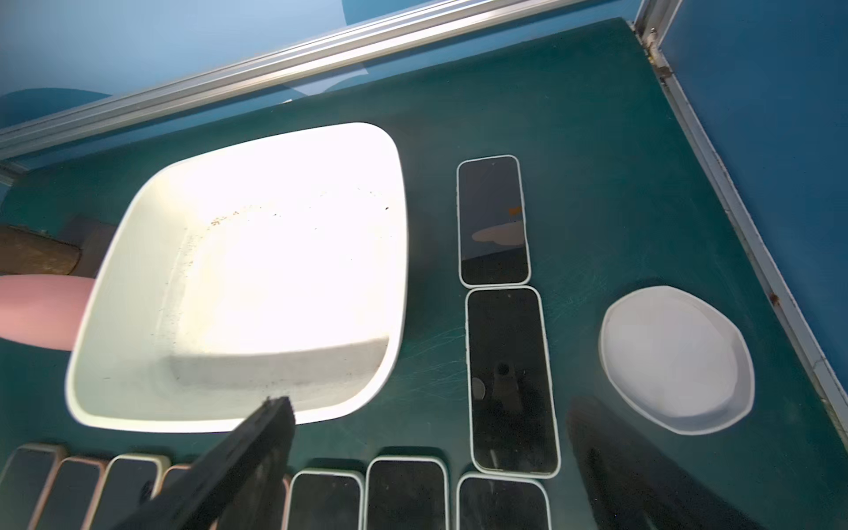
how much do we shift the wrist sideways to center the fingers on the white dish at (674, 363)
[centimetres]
Right: 21.3 cm.

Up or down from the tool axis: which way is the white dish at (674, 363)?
Down.

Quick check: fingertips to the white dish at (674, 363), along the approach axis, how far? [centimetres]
13.2 cm.

